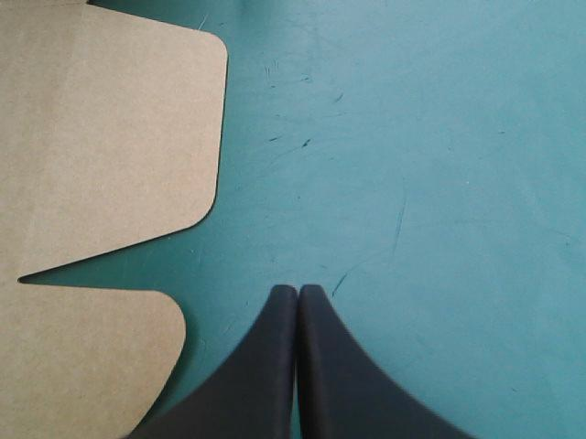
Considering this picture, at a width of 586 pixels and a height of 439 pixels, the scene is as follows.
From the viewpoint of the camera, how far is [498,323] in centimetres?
20.5

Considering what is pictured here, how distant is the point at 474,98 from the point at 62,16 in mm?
256

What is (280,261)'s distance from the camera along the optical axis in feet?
0.73

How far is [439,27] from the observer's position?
0.862 ft

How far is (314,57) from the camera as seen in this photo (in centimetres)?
26.4

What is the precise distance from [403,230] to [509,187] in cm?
5.7

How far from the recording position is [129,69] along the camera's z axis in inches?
10.66

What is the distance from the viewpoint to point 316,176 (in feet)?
0.78

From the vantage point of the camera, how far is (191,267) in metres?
0.23

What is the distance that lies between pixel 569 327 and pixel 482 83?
5.10 inches

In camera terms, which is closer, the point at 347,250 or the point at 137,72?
the point at 347,250

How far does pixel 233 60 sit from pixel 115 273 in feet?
0.45

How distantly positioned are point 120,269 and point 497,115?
0.21 meters

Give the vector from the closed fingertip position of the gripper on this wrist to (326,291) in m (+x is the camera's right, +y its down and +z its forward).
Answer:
(0.015, 0.012, 0.094)

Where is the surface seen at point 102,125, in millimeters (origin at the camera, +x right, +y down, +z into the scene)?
(-108, -41, 258)

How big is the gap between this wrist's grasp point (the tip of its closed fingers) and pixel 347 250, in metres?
0.10

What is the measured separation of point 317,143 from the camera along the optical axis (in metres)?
0.24

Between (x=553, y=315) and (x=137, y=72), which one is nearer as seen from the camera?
(x=553, y=315)

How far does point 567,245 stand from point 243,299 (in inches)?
6.10

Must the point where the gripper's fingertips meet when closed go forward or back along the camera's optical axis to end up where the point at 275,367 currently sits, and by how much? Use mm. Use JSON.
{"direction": "back", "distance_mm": 43}

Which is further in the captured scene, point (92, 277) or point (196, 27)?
point (196, 27)

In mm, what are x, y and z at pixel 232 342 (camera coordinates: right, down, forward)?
(-28, 67, 212)

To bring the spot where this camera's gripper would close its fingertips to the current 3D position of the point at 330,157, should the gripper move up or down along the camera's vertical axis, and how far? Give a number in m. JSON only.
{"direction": "up", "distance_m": 0.054}

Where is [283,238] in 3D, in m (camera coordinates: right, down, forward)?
(-0.004, 0.020, 0.228)

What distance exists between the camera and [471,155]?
0.767 ft
